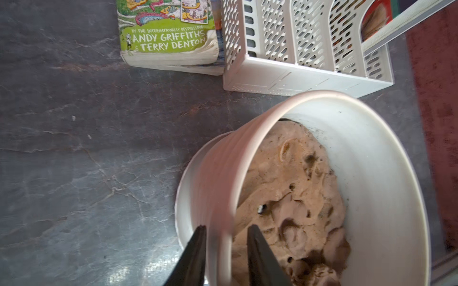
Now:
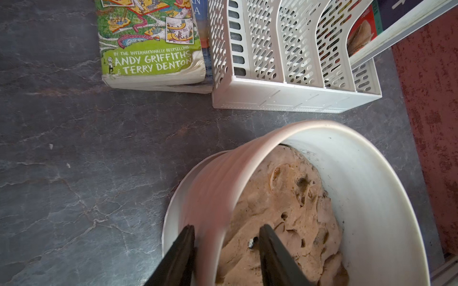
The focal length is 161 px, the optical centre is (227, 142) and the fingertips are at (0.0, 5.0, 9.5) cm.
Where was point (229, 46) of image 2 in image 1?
[243, 26]
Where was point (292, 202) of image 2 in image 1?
[299, 174]
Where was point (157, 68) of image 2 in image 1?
[172, 47]
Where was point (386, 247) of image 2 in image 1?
[388, 217]
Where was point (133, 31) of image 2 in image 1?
[150, 9]
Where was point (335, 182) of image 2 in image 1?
[342, 161]
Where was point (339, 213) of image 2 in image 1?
[344, 191]
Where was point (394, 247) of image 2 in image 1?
[397, 219]
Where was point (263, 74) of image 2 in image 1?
[274, 58]
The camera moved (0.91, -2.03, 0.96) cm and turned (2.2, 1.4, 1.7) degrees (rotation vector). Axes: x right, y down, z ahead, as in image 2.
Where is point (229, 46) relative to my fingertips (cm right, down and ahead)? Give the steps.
Match in image 1: (243, 26)
Lens distortion: small
With the camera's turn undone = (243, 26) rotated by (-2.2, -1.4, -1.7) degrees = (235, 35)
Shift in y = 35 − 46 = -11 px
Pixels from centre = 35 − 142 = -107 px
Depth = (focal length × move down − pixels from centre × move ahead) ÷ shift = (161 × (-2.03) − (-107) × 0.96) ÷ (-11) = (-326.83 − (-102.72)) ÷ (-11) = -224.11 ÷ (-11) = 20.4 cm
Right of the camera ≈ 0.2 cm
Down from the camera ≈ -11.3 cm
Offset = (right, down, depth) − fingertips = (0.2, -11.3, 20.4) − (0.0, 5.0, 9.5) = (0.2, -16.3, 10.9) cm
Between the fingers? no
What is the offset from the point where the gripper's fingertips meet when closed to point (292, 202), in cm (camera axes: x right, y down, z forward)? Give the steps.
Match in image 1: (299, 174)
Lens distortion: small
With the camera's turn undone = (299, 174) rotated by (-2.2, -1.4, -1.7) degrees = (296, 178)
Shift in y = 178 − 202 = -24 px
Pixels from centre = 178 − 142 = 36 px
Depth = (focal length × move down − pixels from centre × move ahead) ÷ shift = (161 × (-2.03) − 36 × 0.96) ÷ (-24) = (-326.83 − 34.56) ÷ (-24) = -361.39 ÷ (-24) = 15.1 cm
Right of the camera ≈ 6.1 cm
Down from the camera ≈ 5.3 cm
Offset = (right, down, depth) − fingertips = (6.1, 5.3, 15.1) − (0.0, 5.0, 9.5) = (6.1, 0.3, 5.6) cm
Between the fingers? no
